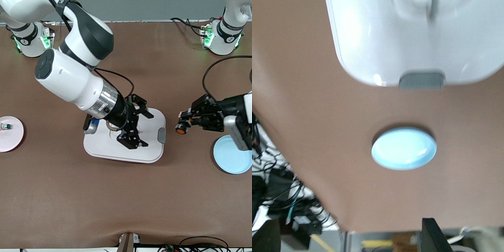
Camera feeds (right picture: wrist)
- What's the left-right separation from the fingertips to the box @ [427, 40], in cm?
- Right: 9.0 cm.
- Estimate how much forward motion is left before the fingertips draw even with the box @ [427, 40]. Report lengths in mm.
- 161 mm.
